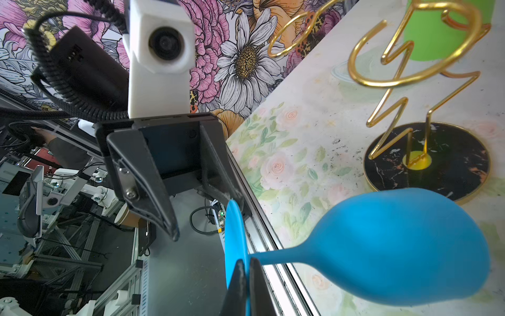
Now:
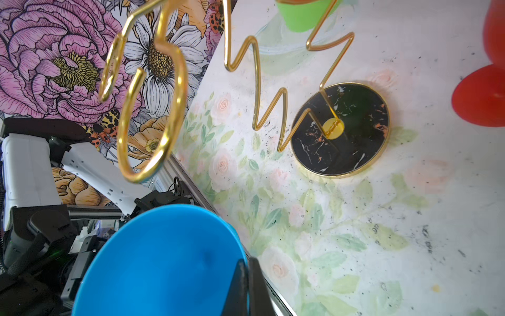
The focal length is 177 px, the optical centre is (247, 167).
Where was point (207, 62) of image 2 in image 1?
[281, 77]
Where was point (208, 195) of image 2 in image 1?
[254, 190]
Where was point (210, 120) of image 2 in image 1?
[274, 125]
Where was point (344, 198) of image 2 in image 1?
hidden
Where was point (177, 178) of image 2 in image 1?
[226, 166]
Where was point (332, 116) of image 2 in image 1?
[418, 149]
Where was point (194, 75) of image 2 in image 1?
[266, 84]
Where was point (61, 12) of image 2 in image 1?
[192, 5]
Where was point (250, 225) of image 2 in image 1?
[296, 229]
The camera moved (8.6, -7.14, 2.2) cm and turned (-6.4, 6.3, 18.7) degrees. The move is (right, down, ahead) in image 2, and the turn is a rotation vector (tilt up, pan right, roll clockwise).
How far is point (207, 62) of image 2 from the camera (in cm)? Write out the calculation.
Same point in image 1: (281, 77)
Lens distortion: small, but non-square pixels can throw off triangulation
Estimated depth ~ 68.5 cm
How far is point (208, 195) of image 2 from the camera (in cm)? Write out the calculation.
Same point in image 1: (254, 190)
Lens distortion: small
Without the rotation = (254, 190) rotated by (6.4, -6.3, -18.7) degrees = (239, 170)
Parallax in x = 239 - 208 = 31 px
Pixels from centre = 239 - 247 = -8 px
Depth = (focal length * move right - pixels from centre * move ahead) / parallax = (177 * 8.6 - (-8) * 2.2) / 31 = (1522.2 - (-17.6)) / 31 = 1539.8 / 31 = 49.7 cm
